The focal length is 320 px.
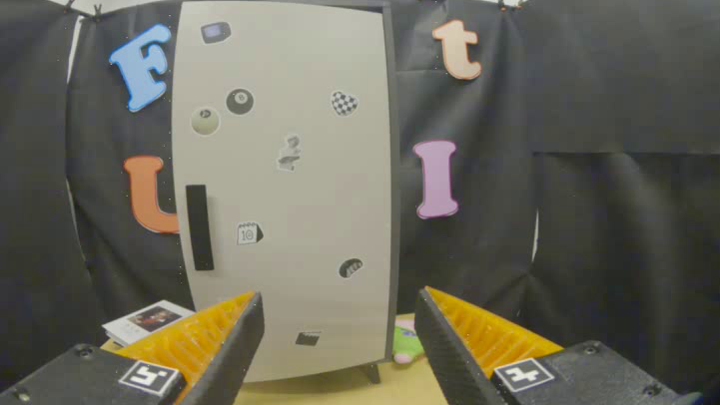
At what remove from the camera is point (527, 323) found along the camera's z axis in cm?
119.0

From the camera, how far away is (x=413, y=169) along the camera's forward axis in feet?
3.789

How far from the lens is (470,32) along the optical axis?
1.068m

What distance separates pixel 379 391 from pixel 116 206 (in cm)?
107.3

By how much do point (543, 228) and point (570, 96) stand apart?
58.9 cm

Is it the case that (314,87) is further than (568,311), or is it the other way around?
(568,311)

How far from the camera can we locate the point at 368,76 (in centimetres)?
52.2

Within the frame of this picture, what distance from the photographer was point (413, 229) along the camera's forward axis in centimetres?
119.3

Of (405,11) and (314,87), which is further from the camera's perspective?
(405,11)

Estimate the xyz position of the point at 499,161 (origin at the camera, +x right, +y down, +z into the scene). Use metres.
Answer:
(0.543, -0.169, 1.150)

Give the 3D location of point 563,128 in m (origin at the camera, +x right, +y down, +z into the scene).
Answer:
(0.729, -0.272, 0.939)

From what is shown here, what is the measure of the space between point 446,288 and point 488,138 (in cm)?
69.9

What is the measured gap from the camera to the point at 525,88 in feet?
3.580

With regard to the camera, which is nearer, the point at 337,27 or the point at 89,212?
the point at 337,27

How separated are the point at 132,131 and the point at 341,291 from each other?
959mm

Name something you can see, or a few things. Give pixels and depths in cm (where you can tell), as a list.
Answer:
- tall pale shoe cabinet [289, 195]: 50.7 cm
- dark vertical handle [199, 226]

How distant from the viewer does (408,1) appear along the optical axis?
41.24 inches

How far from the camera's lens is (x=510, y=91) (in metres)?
1.103
